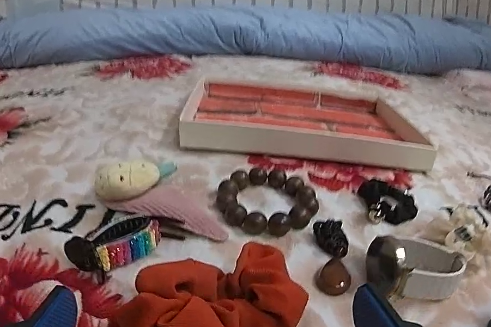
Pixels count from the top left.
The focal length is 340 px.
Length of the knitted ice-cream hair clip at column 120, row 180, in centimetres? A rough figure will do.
I make the knitted ice-cream hair clip at column 120, row 180 about 8 centimetres.
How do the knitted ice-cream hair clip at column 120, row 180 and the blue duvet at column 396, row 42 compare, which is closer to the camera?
The knitted ice-cream hair clip is closest.
